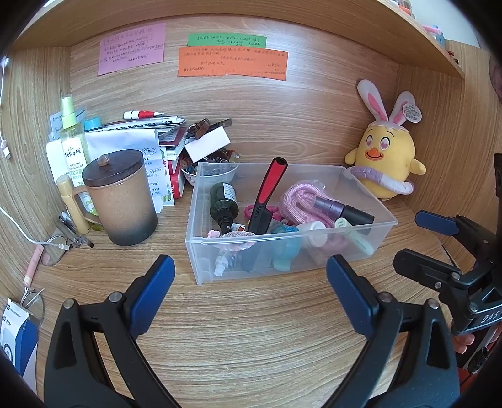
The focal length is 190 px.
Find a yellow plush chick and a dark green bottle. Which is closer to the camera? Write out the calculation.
Yellow plush chick: pixel (384, 159), depth ≈ 31.9 cm
Dark green bottle: pixel (223, 210), depth ≈ 26.1 cm
Compare the depths: 26.1 < 31.9
Closer: dark green bottle
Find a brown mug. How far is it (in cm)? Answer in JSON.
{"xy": [115, 180], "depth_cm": 17.6}
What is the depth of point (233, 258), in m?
0.18
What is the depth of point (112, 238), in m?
0.22
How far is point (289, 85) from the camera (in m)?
0.33
